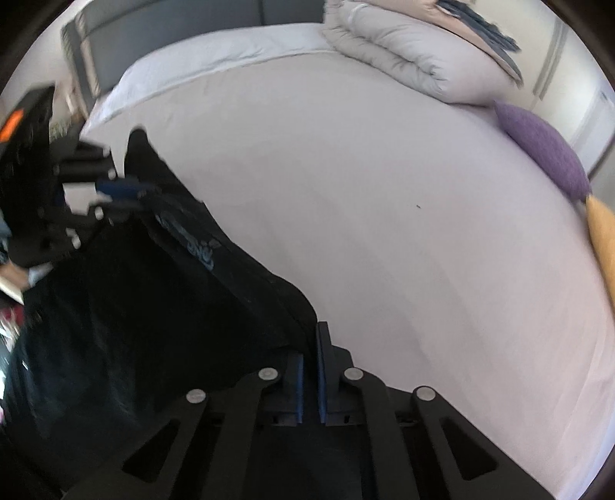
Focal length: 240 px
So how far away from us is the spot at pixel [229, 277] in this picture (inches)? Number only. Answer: 5.1
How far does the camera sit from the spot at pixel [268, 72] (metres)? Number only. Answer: 0.487
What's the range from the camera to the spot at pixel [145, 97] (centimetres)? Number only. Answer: 46.3
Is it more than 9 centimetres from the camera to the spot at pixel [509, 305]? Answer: Yes
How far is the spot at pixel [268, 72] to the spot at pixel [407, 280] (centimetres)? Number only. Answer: 63.6
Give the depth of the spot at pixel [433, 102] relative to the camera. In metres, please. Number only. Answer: 0.431
